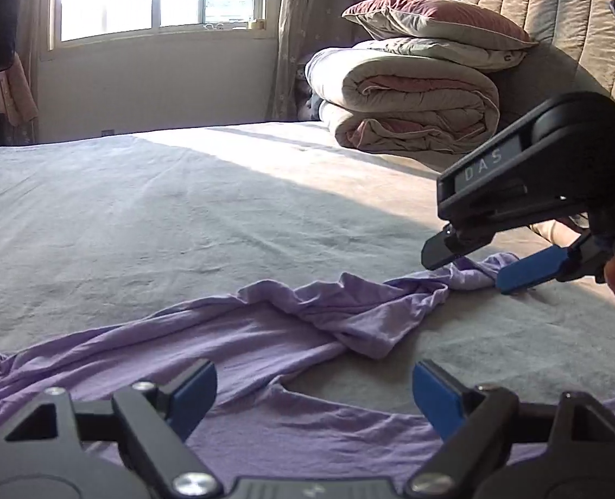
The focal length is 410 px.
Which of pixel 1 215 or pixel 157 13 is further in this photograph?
pixel 157 13

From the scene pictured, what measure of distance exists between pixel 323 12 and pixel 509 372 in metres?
2.423

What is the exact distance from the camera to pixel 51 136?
81.33 inches

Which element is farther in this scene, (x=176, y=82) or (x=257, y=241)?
(x=176, y=82)

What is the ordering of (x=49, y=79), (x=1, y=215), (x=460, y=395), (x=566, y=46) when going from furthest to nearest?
(x=49, y=79) > (x=566, y=46) > (x=1, y=215) > (x=460, y=395)

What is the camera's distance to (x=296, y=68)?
2174 mm

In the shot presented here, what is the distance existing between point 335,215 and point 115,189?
0.433 metres

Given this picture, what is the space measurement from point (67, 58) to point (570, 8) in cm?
249.3

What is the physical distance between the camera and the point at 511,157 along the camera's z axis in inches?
4.99

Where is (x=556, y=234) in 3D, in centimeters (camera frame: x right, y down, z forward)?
(36.7, -2.7, 51.9)

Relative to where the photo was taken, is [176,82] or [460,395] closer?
[460,395]

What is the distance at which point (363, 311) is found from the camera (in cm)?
34.4

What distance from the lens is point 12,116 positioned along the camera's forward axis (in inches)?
70.16

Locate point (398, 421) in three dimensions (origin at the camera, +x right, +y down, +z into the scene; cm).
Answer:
(5.9, 11.1, 24.2)

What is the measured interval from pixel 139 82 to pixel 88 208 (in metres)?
1.901

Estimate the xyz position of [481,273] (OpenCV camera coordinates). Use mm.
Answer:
(191, 25, 419)

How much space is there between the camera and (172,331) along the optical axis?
321 mm

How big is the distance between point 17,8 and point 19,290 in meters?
2.295

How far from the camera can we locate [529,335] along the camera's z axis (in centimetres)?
33.2

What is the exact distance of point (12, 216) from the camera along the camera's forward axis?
1.902ft

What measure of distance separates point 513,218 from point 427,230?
1.335 ft

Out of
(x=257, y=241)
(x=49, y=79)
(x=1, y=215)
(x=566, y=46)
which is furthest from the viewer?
(x=49, y=79)

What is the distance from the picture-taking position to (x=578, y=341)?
1.036 ft
